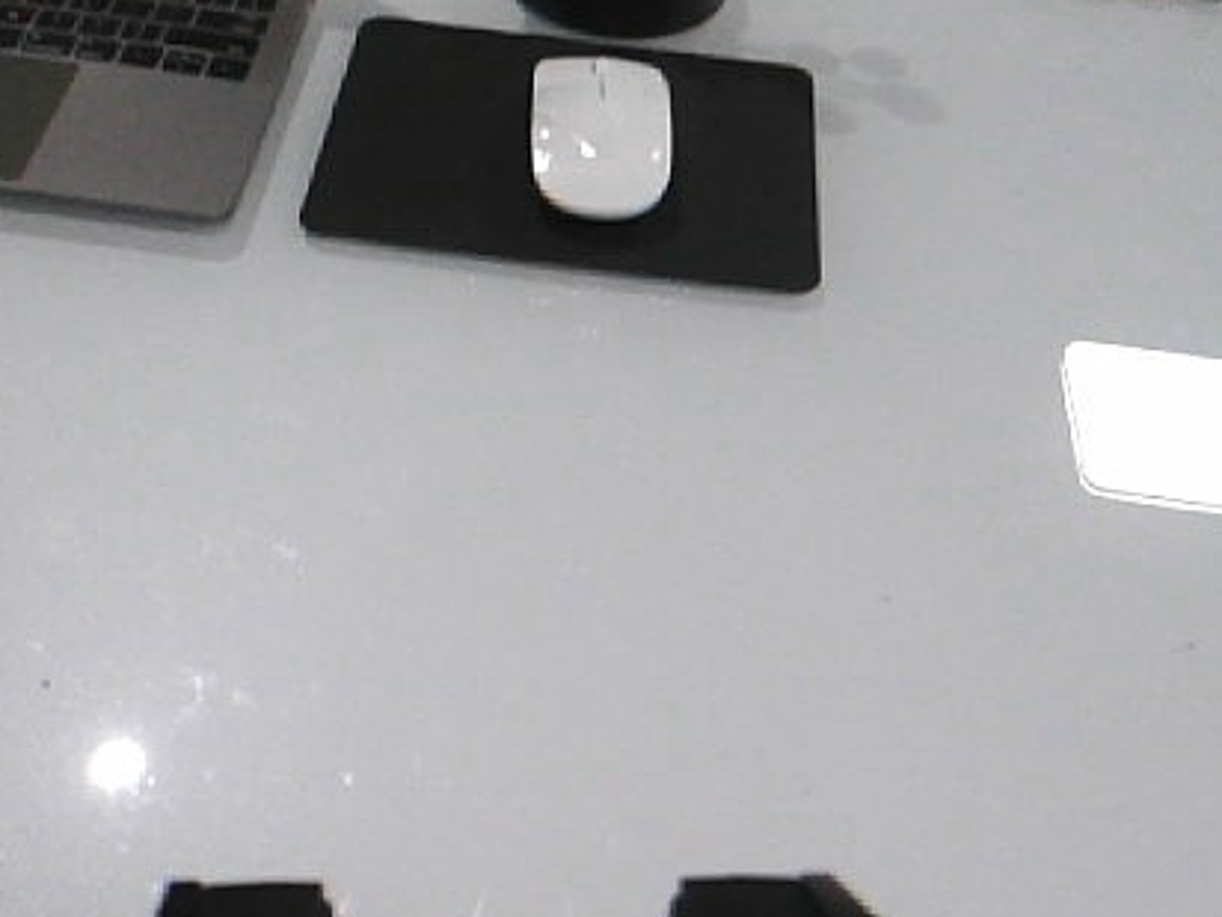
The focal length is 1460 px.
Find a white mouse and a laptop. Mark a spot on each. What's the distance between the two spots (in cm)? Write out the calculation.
White mouse: at (600, 108), depth ≈ 60.5 cm
Laptop: at (57, 57), depth ≈ 62.8 cm
Offset in the image plane ≈ 23.2 cm
Depth offset = 62.8 - 60.5 = 2.3 cm
Total distance = sqrt(offset in the image plane^2 + depth offset^2) = sqrt(23.2^2 + 2.3^2) = 23.3 cm
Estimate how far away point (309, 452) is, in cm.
50.8
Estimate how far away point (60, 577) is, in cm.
46.7
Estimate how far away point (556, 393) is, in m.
0.533
